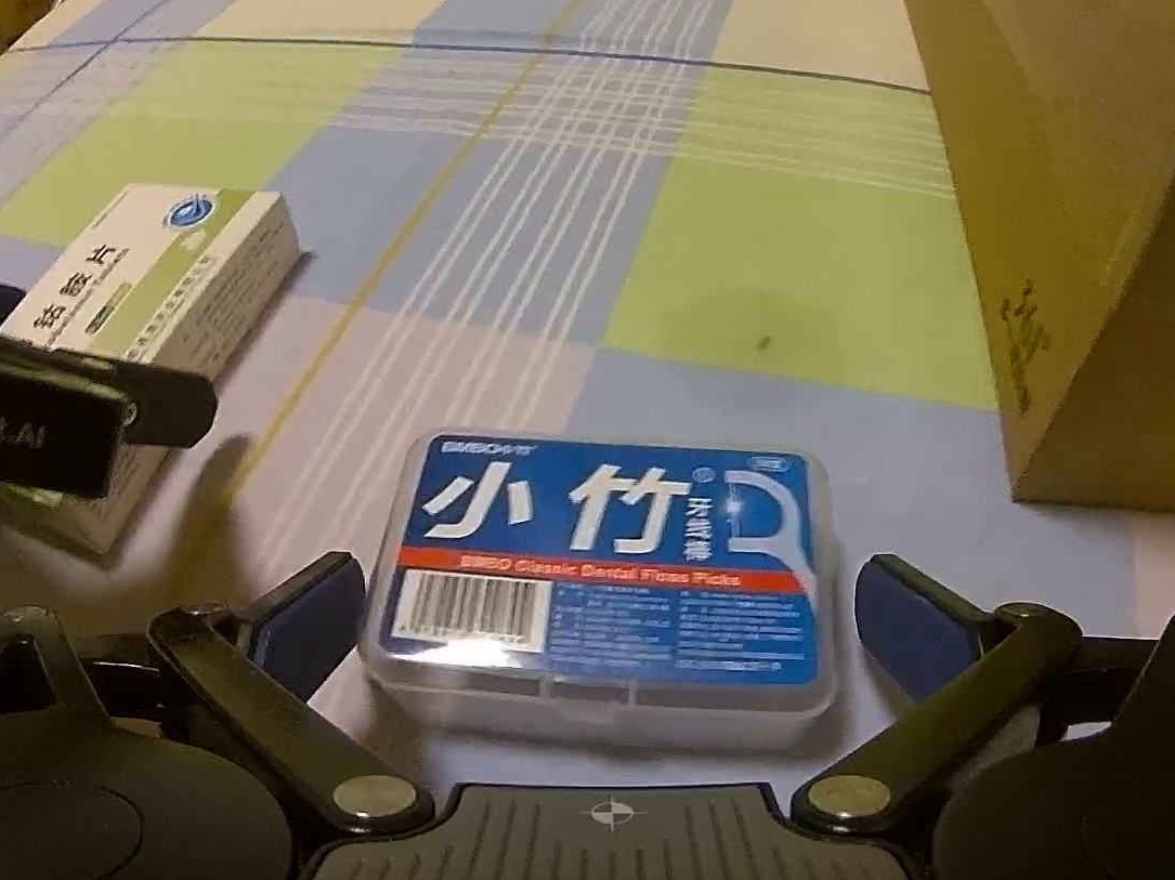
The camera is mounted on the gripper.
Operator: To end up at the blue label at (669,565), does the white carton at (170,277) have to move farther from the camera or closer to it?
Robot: closer
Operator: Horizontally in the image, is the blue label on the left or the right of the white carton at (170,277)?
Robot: right
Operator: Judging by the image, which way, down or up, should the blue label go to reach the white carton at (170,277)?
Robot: up
